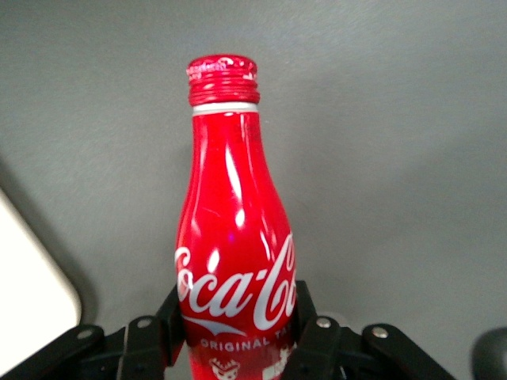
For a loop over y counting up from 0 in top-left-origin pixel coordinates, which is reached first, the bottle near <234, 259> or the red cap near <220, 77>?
The red cap
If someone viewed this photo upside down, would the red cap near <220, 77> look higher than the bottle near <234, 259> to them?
No
